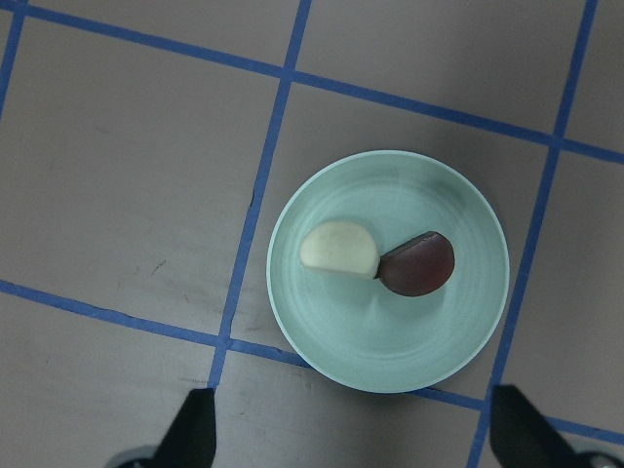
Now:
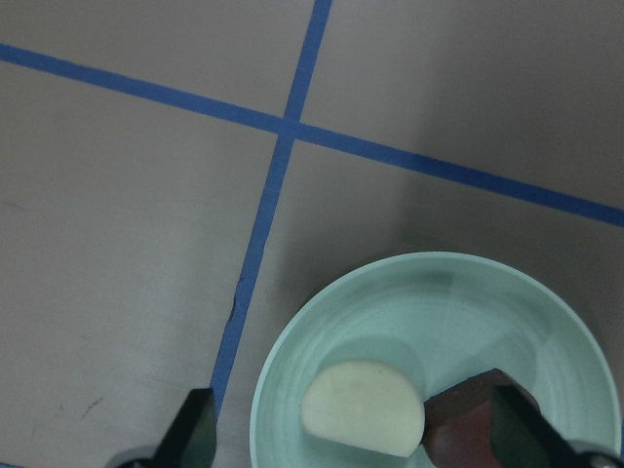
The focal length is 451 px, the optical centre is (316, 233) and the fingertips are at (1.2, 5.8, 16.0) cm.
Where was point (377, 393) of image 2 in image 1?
[347, 236]
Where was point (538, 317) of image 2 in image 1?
[456, 196]
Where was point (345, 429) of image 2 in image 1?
[327, 259]
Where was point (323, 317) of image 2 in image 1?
[314, 198]
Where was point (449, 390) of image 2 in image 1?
[398, 247]
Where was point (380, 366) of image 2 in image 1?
[350, 222]
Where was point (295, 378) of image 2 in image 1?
[296, 241]
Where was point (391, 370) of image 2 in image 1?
[356, 224]
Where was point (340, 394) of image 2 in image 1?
[324, 239]
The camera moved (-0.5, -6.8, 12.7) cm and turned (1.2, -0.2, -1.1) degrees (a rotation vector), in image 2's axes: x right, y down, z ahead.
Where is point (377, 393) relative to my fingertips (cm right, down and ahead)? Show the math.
In image 1: (347, 236)
Lens distortion: small
Without the rotation = (347, 236) rotated by (-1.2, 0.2, 1.1) degrees = (348, 246)
Shift in y = 246 - 393 = -147 px
Pixels from centre = 246 - 233 = 13 px
Depth = (focal length × move down - pixels from centre × move ahead) / shift = (451 × (-6.8) - 13 × 12.7) / (-147) = (-3066.8 - 165.1) / (-147) = -3231.9 / (-147) = 22.0 cm
Right of the camera = (x - centre x) × depth / focal length = (377 - 316) × 22.0 / 451 = 3.0 cm
Down from the camera = (y - centre y) × depth / focal length = (393 - 233) × 22.0 / 451 = 7.8 cm
Offset = (right, down, depth) - fingertips = (3.0, 7.8, 22.0) - (1.2, 5.8, 16.0) = (1.8, 2.0, 6.0) cm
Between the fingers? no
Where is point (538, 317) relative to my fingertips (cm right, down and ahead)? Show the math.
In image 1: (456, 196)
Lens distortion: small
Without the rotation = (456, 196) rotated by (-1.2, 0.2, 1.1) degrees = (458, 208)
Shift in y = 208 - 317 = -109 px
Pixels from centre = 208 - 233 = -25 px
Depth = (focal length × move down - pixels from centre × move ahead) / shift = (451 × (-6.8) - (-25) × 12.7) / (-109) = (-3066.8 - (-317.5)) / (-109) = -2749.3 / (-109) = 25.2 cm
Right of the camera = (x - centre x) × depth / focal length = (538 - 316) × 25.2 / 451 = 12.4 cm
Down from the camera = (y - centre y) × depth / focal length = (317 - 233) × 25.2 / 451 = 4.7 cm
Offset = (right, down, depth) - fingertips = (12.4, 4.7, 25.2) - (1.2, 5.8, 16.0) = (11.2, -1.1, 9.2) cm
Between the fingers? no
